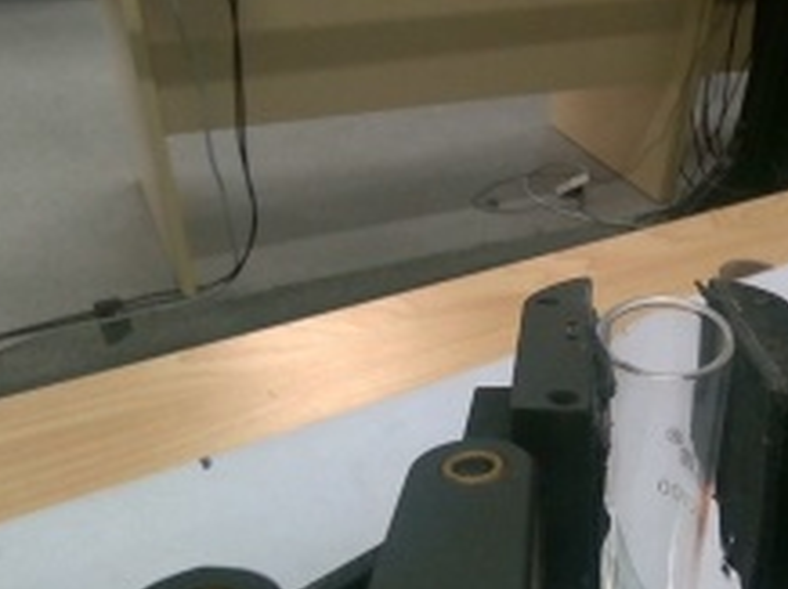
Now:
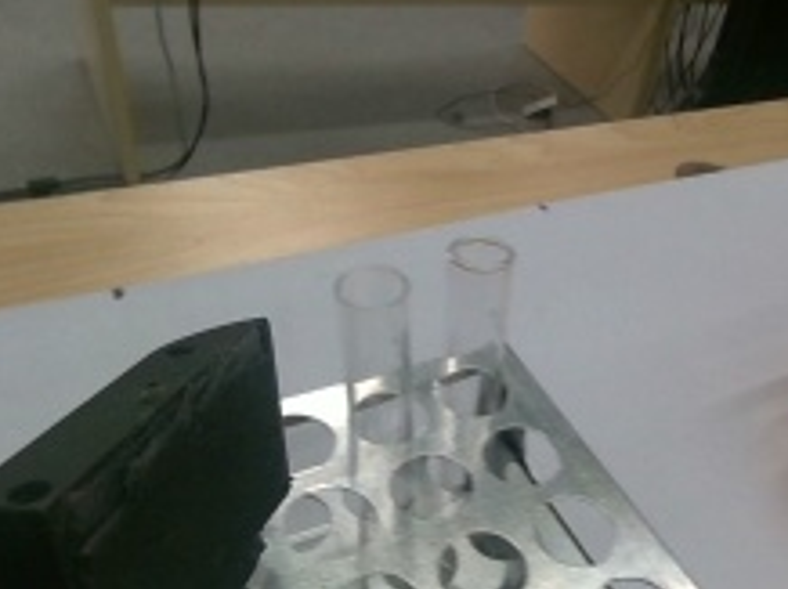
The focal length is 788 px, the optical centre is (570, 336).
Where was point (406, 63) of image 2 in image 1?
[440, 154]
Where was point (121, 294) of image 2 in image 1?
[208, 464]
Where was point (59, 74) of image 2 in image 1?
[117, 197]
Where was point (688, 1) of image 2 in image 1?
[708, 71]
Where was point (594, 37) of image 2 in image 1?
[619, 114]
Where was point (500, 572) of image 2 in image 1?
out of view
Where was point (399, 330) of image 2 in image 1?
hidden
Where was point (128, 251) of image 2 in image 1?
[209, 411]
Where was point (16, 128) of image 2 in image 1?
[80, 253]
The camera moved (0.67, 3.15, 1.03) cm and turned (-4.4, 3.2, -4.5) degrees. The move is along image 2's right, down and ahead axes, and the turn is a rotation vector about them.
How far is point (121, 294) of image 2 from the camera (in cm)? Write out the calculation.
In image 1: (208, 464)
Lens distortion: small
Corrected for the turn = (208, 464) rotated by (4.4, -3.2, 4.5) degrees = (150, 374)
Shift in y = 374 - 294 = 80 px
Pixels from centre = 374 - 336 = 38 px
Depth = (focal length × move down - pixels from centre × move ahead) / shift = (788 × 3.15 - 38 × 1.03) / 80 = (2482.2 - 39.14) / 80 = 2443.06 / 80 = 30.5 cm
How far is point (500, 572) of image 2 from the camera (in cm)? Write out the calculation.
In image 1: out of view, so can't triangulate
Depth by eye ≈ 16.3 cm
